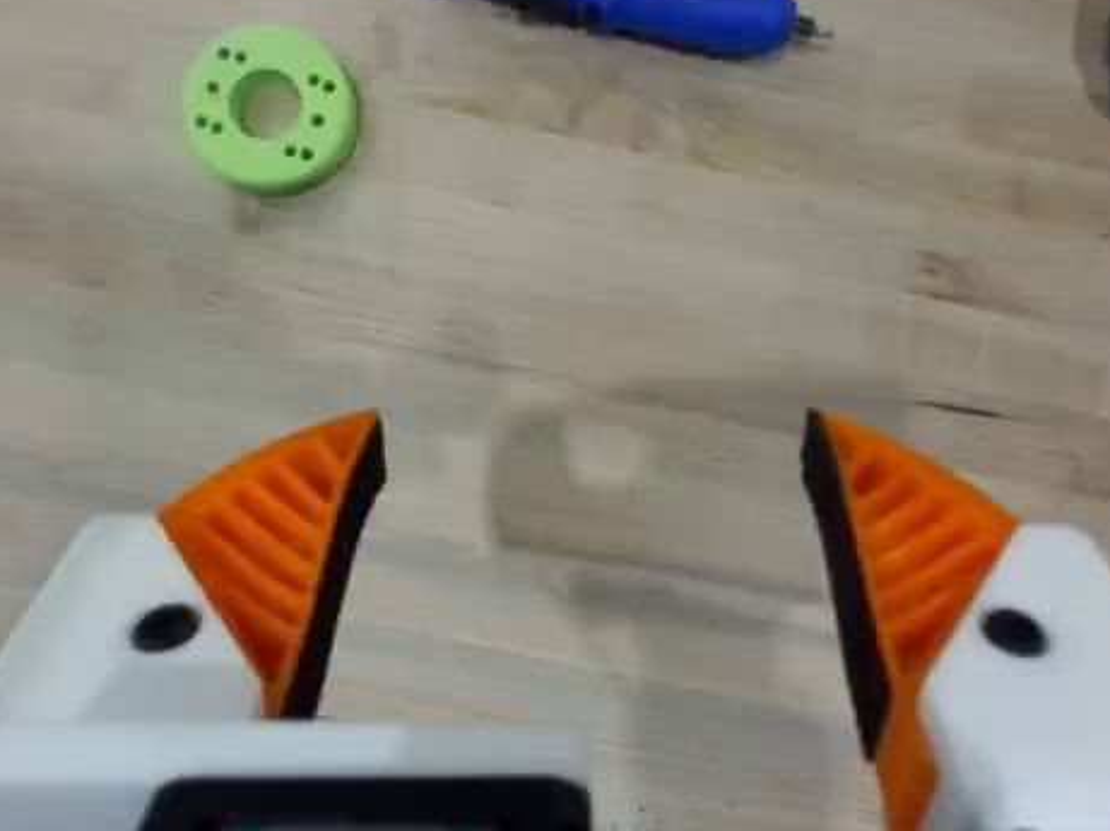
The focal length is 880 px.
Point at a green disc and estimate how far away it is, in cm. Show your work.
Pixel: (282, 164)
Edges: (184, 109), (357, 109)
Apparent size = 357 − 184 = 173 px
Real size ≈ 9.0 cm
Distance = focal length × real size / apparent size = 880 × 9.0 / 173 = 45.8 cm
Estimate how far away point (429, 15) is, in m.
0.490
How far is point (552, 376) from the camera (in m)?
0.486
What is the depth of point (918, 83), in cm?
50.1
